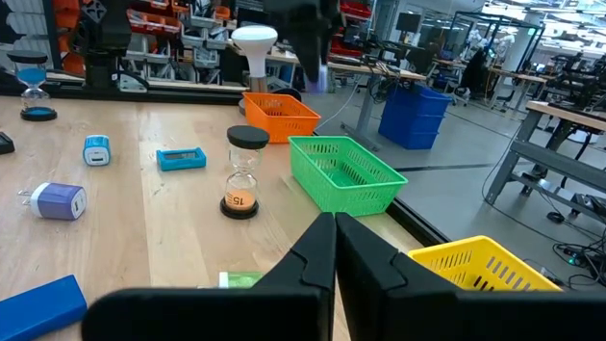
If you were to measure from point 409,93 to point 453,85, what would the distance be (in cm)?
215.4

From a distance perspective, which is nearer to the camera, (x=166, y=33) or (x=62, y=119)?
(x=62, y=119)

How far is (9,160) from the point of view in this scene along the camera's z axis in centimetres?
39.5

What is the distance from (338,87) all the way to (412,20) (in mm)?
1465

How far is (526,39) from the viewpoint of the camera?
15.142ft

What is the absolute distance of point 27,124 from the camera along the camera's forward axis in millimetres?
489

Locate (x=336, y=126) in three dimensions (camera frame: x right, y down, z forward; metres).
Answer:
(0.392, -0.516, 3.677)

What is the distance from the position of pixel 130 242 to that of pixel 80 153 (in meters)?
0.218

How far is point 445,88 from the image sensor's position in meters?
5.186

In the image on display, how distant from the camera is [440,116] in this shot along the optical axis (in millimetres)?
3554

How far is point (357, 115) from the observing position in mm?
4181

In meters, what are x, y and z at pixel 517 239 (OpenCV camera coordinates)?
(1.565, 0.503, 2.252)

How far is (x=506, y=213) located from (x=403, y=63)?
193.0 centimetres

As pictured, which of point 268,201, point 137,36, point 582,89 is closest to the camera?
point 268,201

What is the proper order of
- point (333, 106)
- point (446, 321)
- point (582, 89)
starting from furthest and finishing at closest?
point (333, 106) → point (582, 89) → point (446, 321)

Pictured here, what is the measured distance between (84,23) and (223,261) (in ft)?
1.813

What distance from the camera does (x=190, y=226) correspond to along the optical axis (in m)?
0.347

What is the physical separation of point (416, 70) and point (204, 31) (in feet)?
7.639

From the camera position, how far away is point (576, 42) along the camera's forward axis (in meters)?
4.261

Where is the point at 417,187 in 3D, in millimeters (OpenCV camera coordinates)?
(1015, 149, 2741)

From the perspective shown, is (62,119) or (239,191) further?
(62,119)

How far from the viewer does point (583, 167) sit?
215.4 cm

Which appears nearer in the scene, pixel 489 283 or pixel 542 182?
pixel 489 283
